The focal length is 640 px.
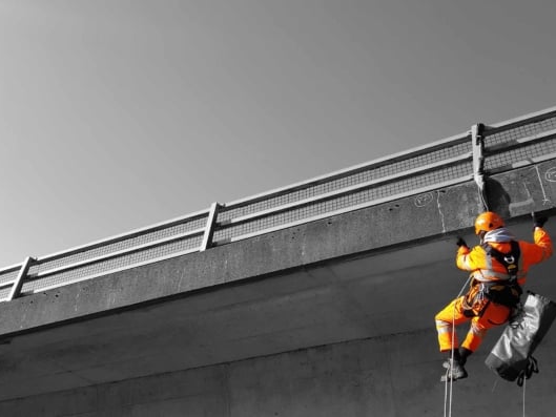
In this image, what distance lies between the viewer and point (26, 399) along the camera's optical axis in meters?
10.8

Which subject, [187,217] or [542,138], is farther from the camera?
[187,217]

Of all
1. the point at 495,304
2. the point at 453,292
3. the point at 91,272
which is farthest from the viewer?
the point at 91,272

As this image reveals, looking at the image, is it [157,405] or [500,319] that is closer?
[500,319]

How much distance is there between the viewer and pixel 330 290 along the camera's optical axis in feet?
24.8

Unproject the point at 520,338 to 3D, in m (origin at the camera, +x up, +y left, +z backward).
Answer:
(-1.15, -2.14, -5.68)

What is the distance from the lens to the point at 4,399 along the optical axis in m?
10.9

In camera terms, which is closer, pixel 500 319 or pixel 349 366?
pixel 500 319

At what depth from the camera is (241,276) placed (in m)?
7.34

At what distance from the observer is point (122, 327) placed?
853cm

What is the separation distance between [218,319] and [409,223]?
296 centimetres

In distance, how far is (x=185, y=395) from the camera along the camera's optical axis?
31.1 ft

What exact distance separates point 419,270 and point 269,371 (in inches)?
116

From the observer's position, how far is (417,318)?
8019 mm

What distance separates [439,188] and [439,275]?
1.07 meters

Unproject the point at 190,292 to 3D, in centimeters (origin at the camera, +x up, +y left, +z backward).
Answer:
(-100, 103, -760)

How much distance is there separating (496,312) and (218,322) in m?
3.70

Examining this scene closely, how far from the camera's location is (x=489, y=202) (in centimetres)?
637

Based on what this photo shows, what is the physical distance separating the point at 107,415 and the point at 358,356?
4.21 metres

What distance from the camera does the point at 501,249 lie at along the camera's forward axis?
5752 millimetres

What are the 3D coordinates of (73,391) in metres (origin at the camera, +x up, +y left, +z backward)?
(-2.97, 3.33, -10.42)

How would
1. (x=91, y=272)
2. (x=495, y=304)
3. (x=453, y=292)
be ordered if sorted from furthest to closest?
(x=91, y=272) > (x=453, y=292) > (x=495, y=304)

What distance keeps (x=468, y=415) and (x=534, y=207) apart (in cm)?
284
